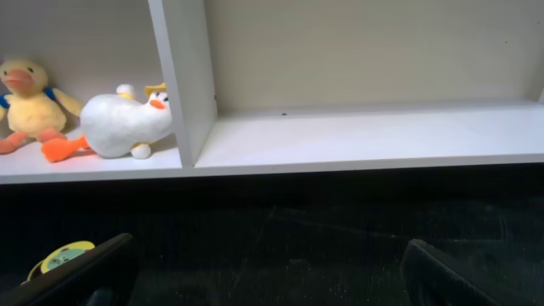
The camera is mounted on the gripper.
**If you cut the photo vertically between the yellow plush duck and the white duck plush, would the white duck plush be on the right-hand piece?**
yes

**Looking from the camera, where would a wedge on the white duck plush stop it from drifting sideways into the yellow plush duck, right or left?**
left

